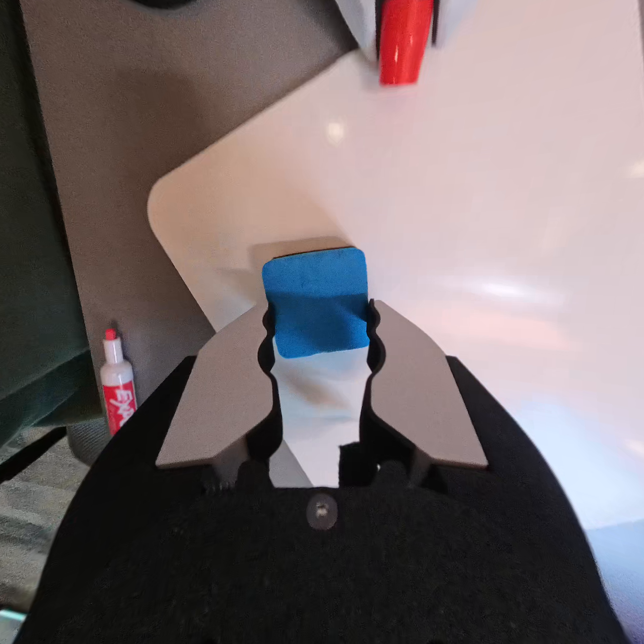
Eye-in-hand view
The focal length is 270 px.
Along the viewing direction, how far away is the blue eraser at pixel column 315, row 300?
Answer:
About 13.1 centimetres.
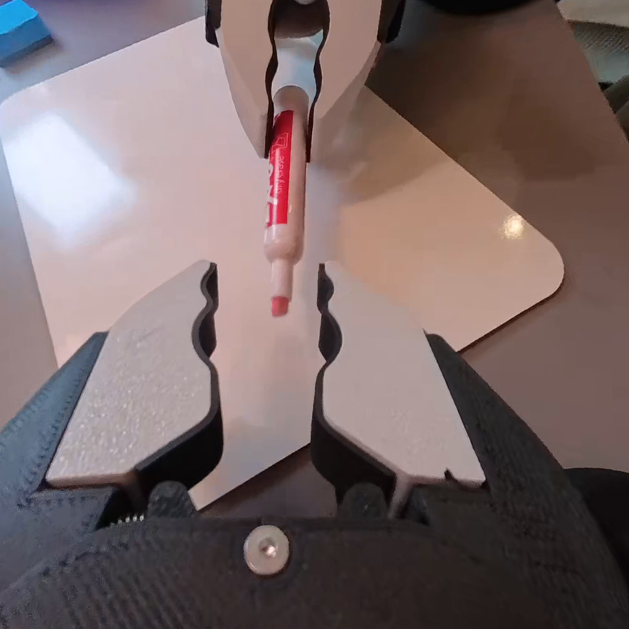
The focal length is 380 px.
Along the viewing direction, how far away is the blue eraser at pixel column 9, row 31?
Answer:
About 25.9 centimetres.
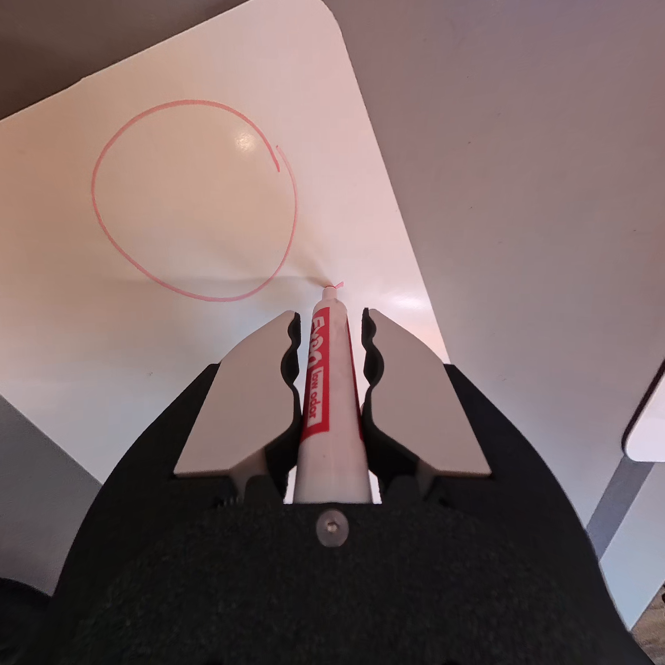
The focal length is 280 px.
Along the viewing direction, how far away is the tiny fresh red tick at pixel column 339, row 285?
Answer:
About 16.0 centimetres.
